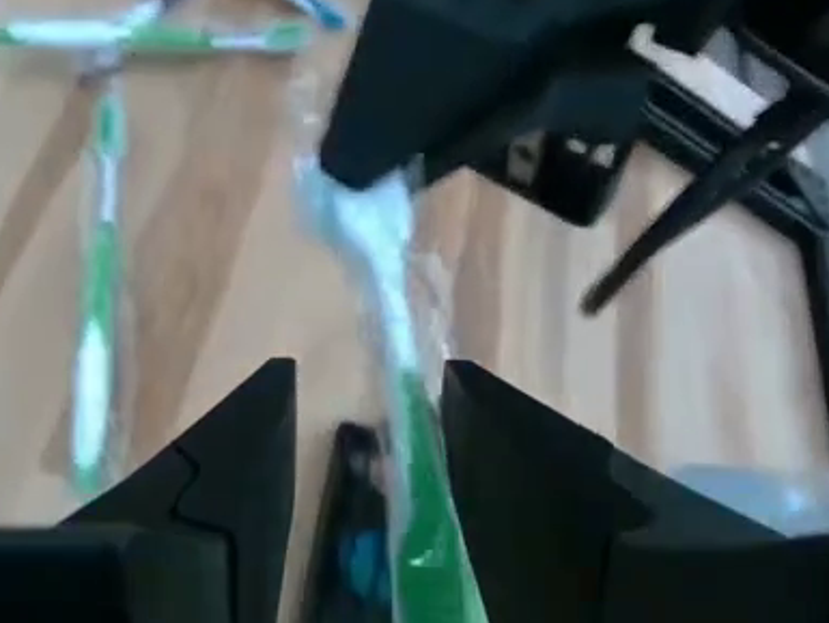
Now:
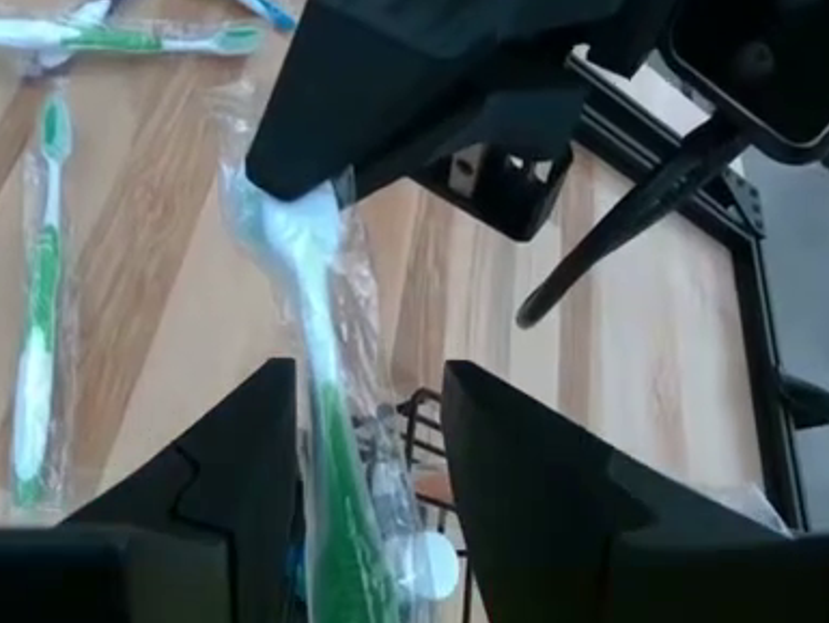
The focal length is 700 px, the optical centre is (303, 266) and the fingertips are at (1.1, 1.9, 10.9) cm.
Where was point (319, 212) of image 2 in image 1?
[389, 200]
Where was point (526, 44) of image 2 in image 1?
[591, 27]
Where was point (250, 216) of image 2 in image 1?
[321, 206]
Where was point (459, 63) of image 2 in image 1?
[525, 49]
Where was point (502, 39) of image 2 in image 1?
[568, 23]
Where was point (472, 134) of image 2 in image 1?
[536, 120]
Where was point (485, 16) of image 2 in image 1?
[551, 0]
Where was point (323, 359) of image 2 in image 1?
[401, 346]
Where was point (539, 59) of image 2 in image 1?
[603, 42]
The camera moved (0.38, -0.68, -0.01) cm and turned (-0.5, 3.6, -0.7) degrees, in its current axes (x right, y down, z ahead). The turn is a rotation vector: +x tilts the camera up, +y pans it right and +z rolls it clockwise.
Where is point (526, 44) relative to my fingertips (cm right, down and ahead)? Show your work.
In image 1: (591, 27)
Lens distortion: small
Without the rotation = (591, 27) rotated by (0.5, -3.6, 0.7) degrees = (544, 29)
Shift in x = 544 − 526 = 18 px
Pixels from centre = 544 − 303 = 241 px
Depth = (focal length × move right − pixels from centre × move ahead) ÷ shift = (700 × 0.38 − 241 × (-0.01)) ÷ 18 = (266 − (-2.41)) ÷ 18 = 268.41 ÷ 18 = 14.9 cm
Right of the camera = (x − centre x) × depth ÷ focal length = (526 − 303) × 14.9 ÷ 700 = 4.7 cm
Down from the camera = (y − centre y) × depth ÷ focal length = (44 − 266) × 14.9 ÷ 700 = -4.7 cm
From the fingertips = (right, down, depth) − fingertips = (4.7, -4.7, 14.9) − (1.1, 1.9, 10.9) = (3.6, -6.6, 4.0) cm
Between the fingers? no
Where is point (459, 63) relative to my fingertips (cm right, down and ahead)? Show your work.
In image 1: (525, 49)
Lens distortion: small
Without the rotation = (525, 49) rotated by (0.5, -3.6, 0.7) degrees = (481, 49)
Shift in x = 481 − 459 = 22 px
Pixels from centre = 481 − 303 = 178 px
Depth = (focal length × move right − pixels from centre × move ahead) ÷ shift = (700 × 0.38 − 178 × (-0.01)) ÷ 22 = (266 − (-1.78)) ÷ 22 = 267.78 ÷ 22 = 12.2 cm
Right of the camera = (x − centre x) × depth ÷ focal length = (459 − 303) × 12.2 ÷ 700 = 2.7 cm
Down from the camera = (y − centre y) × depth ÷ focal length = (63 − 266) × 12.2 ÷ 700 = -3.5 cm
From the fingertips = (right, down, depth) − fingertips = (2.7, -3.5, 12.2) − (1.1, 1.9, 10.9) = (1.6, -5.4, 1.3) cm
Between the fingers? no
